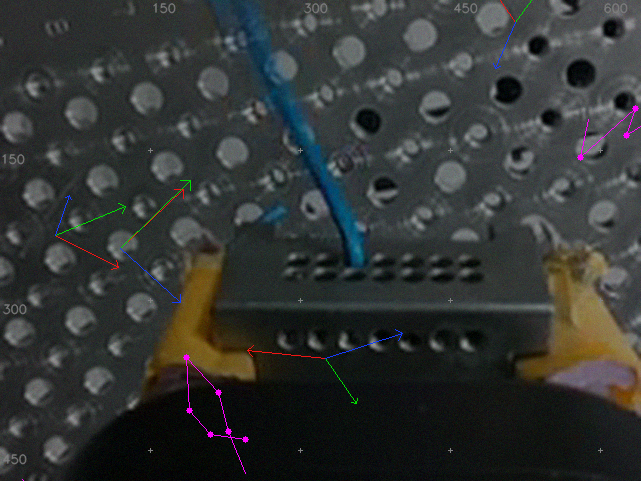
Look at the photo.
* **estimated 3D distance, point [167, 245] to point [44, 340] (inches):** 2.0
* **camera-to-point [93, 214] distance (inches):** 11.3
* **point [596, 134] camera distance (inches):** 10.6
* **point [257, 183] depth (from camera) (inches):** 10.9
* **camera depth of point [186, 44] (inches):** 10.6
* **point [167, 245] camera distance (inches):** 11.3
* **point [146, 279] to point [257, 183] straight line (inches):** 1.8
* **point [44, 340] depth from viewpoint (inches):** 11.8
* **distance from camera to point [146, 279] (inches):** 11.4
